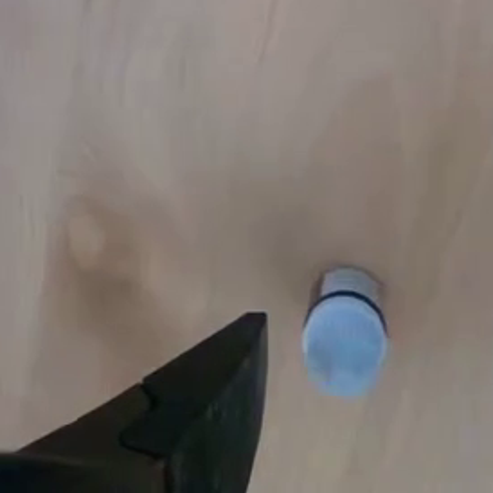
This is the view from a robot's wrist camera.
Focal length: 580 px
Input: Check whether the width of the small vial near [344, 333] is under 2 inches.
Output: Yes.
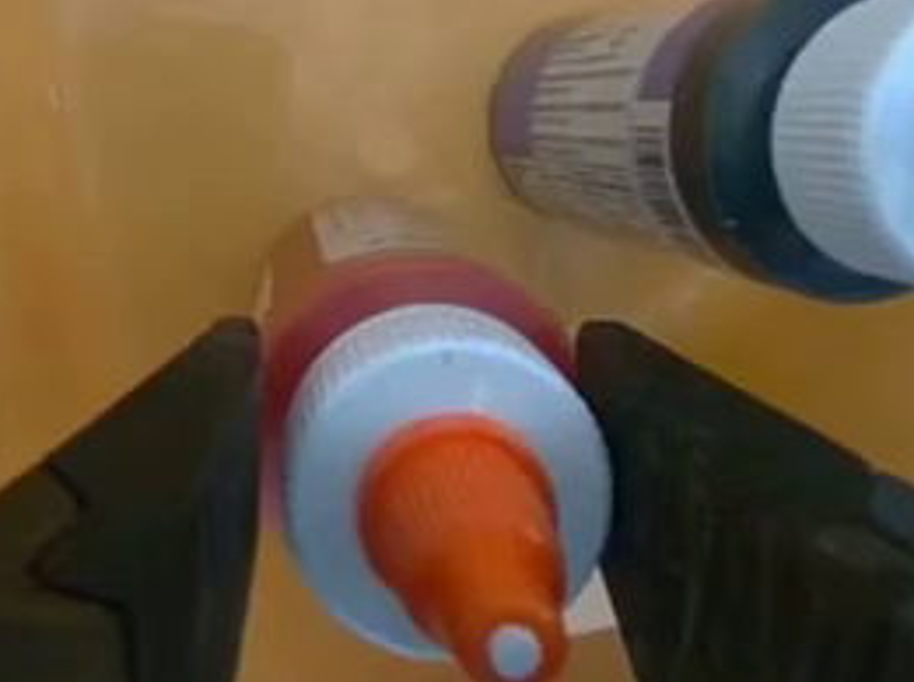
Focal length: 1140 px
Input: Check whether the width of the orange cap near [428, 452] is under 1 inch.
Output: Yes.
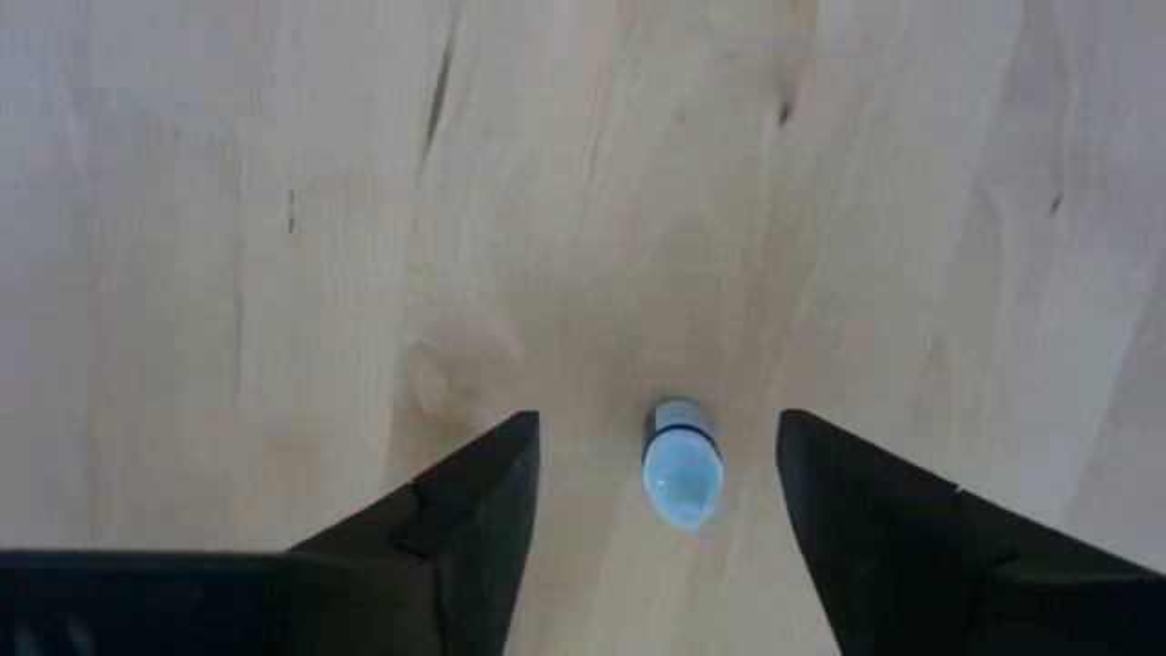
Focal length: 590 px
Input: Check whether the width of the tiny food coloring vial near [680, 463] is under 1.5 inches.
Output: Yes.
